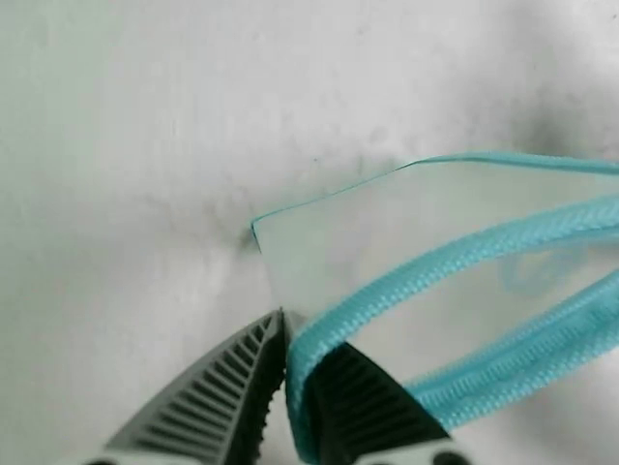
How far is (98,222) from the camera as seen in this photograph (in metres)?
0.314

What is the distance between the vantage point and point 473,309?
0.792 feet

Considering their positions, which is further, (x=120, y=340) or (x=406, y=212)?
(x=120, y=340)

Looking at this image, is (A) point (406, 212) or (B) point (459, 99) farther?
(B) point (459, 99)

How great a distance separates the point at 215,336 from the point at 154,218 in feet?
0.310

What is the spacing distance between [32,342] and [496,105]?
1.188 ft

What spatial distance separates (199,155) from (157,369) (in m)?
0.151

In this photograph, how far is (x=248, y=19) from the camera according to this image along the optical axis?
1.091ft

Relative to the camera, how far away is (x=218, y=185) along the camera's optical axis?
0.312m

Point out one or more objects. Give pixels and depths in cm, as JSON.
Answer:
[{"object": "blue pouch", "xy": [387, 242], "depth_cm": 20.9}]

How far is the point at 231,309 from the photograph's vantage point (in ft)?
0.974

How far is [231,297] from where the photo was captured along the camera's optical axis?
29.8cm

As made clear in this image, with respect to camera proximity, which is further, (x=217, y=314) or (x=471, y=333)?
(x=217, y=314)

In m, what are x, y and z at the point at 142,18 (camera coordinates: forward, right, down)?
(0.338, -0.129, -0.166)

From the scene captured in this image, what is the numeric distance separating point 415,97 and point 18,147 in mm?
295

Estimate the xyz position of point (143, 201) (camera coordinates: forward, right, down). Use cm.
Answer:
(31.4, -11.9, -2.3)

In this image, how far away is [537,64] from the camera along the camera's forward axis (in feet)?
1.020

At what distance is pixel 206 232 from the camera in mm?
307
